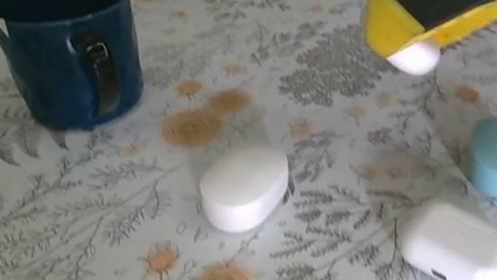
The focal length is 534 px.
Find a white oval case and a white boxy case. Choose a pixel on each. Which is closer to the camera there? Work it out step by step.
White oval case: pixel (243, 189), depth ≈ 29.1 cm
White boxy case: pixel (462, 250), depth ≈ 26.2 cm
Compare the depths: 26.2 < 29.1
Closer: white boxy case
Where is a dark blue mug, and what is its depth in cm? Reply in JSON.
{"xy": [63, 48], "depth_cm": 33.1}
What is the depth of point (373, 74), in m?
0.45
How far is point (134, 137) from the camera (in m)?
0.37
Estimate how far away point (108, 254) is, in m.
0.28
